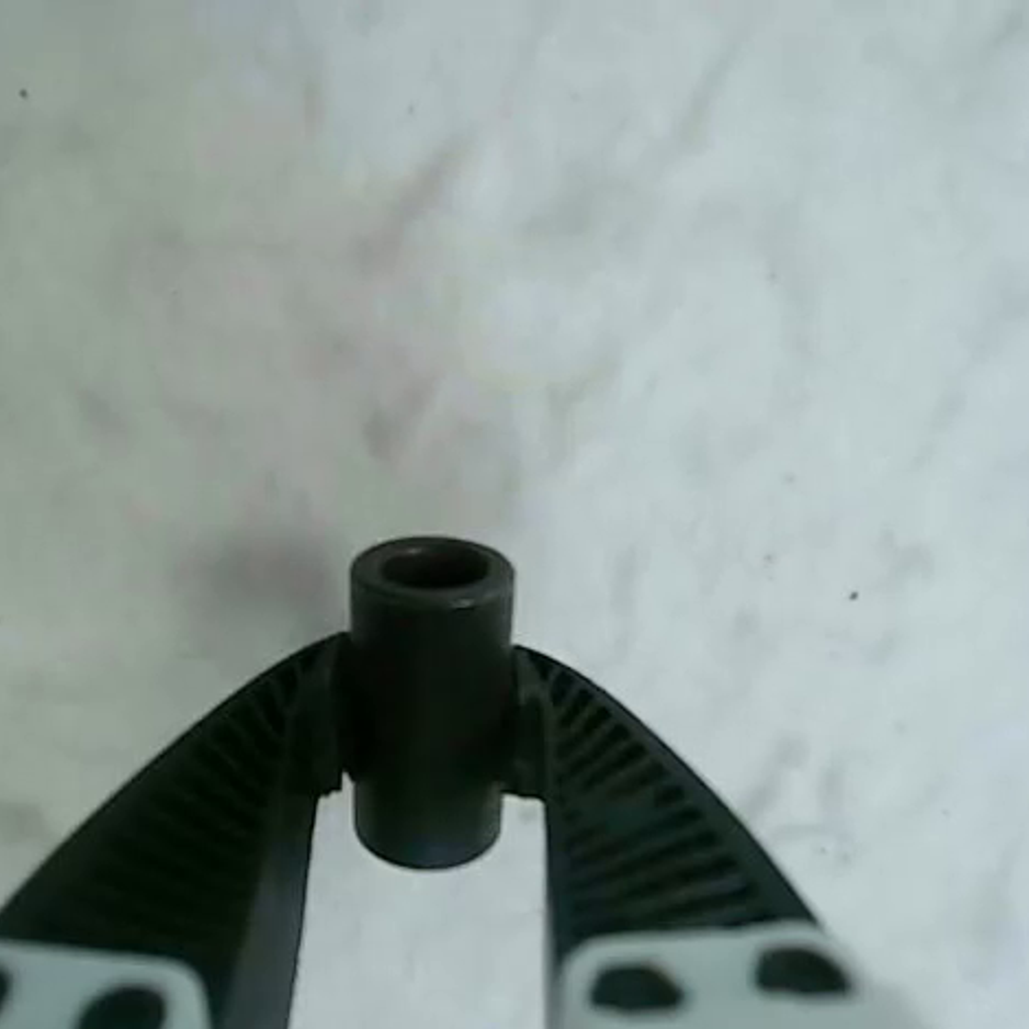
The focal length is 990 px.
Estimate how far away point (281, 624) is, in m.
0.143
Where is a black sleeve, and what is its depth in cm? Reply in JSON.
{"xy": [431, 637], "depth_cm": 11.3}
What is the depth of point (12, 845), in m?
0.142
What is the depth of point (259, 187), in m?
0.138
